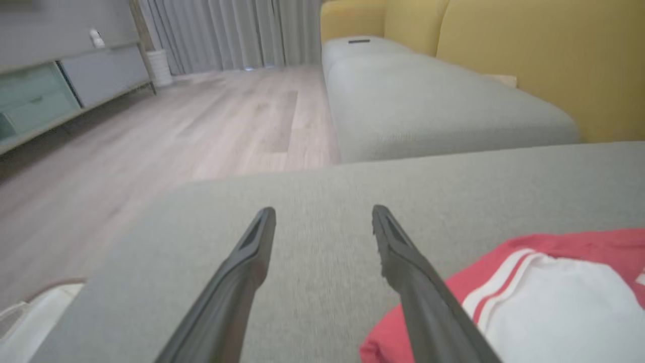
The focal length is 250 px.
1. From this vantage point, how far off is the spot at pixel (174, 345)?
5 centimetres
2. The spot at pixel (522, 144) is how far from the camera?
56 centimetres
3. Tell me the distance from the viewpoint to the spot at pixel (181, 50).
323 centimetres
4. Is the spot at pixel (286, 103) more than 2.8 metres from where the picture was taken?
no
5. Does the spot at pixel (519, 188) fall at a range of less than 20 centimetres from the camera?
no
